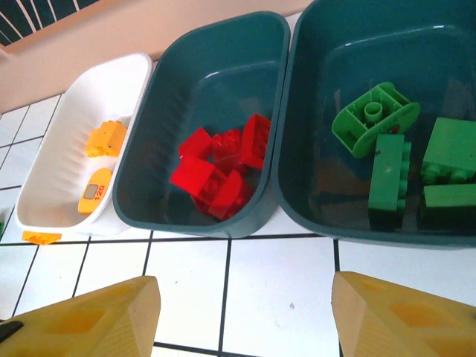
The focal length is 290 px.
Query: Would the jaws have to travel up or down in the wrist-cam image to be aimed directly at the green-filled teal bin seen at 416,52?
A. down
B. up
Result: B
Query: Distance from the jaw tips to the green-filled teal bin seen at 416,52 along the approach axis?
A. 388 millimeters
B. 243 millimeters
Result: B
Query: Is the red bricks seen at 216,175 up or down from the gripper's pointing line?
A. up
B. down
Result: B
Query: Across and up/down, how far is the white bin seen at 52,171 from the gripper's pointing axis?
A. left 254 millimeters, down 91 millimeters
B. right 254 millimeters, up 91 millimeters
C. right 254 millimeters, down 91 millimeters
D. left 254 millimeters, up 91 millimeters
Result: A
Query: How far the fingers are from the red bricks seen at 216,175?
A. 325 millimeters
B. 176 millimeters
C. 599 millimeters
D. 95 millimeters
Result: B
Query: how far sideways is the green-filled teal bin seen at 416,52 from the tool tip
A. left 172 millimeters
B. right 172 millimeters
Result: B
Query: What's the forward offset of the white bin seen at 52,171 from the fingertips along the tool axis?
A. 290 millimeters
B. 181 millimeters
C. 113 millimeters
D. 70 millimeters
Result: A
